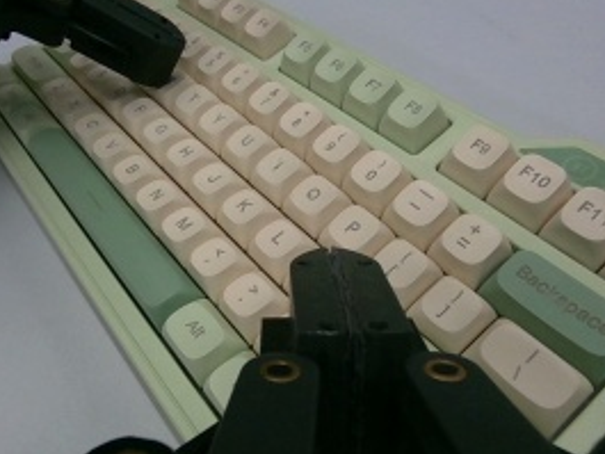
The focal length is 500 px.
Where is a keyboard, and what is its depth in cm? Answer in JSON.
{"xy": [571, 274], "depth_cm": 13.4}
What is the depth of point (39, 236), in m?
0.22
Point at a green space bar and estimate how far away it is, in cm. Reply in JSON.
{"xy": [158, 284], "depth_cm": 15.7}
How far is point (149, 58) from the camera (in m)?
0.19
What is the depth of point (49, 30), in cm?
18.1
